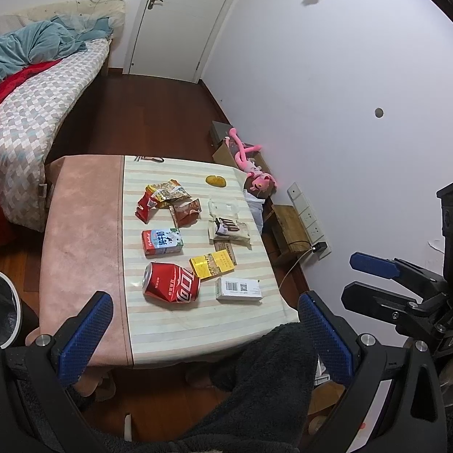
Question: Which way, closer to the camera or farther from it, must the wall socket strip be carried to arrive at the biscuit pack? Return JSON.
Answer: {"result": "closer"}

Question: Would a person carrying the milk carton at (162, 241) over to the white box at (238, 289) have to move it toward the right or the left side of the photo? Return JSON.
Answer: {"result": "right"}

Question: Could you work out how the pink plush toy at (252, 162) must move to reach the crushed red cola can at (172, 282), in terms of the camera's left/right, up/down and forward/back? I need it in mm. Positive means left and down and forward. Return JSON.
Answer: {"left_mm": 357, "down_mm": 510, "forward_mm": -888}

Question: Would the wall socket strip need to be nudged right or left to be horizontally centred in the image? Return JSON.
Answer: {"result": "left"}

Question: From the camera's view, compared with the milk carton at (162, 241), is the biscuit pack right or left? Return JSON.
Answer: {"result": "right"}

Question: To end up at the milk carton at (162, 241), does the pink plush toy have to move farther from the camera or closer to it? Return JSON.
Answer: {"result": "closer"}

Question: What should the robot do to move the yellow box at (213, 265) to where the white box at (238, 289) is? Give the distances along the camera's left/right, up/down and forward/back. I need it in mm. Use signs: + is left and down and forward. Return JSON.
Answer: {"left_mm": -59, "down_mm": 54, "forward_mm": -20}

